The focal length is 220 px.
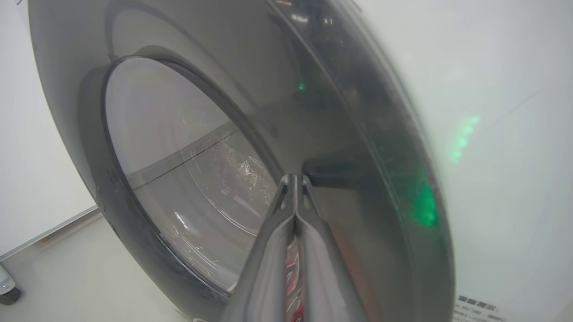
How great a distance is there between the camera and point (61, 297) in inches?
21.66

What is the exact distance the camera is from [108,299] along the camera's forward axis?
0.539 m

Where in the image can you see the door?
(358, 112)

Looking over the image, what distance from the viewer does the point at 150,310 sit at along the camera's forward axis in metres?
0.525

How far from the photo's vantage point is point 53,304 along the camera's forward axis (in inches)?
21.07
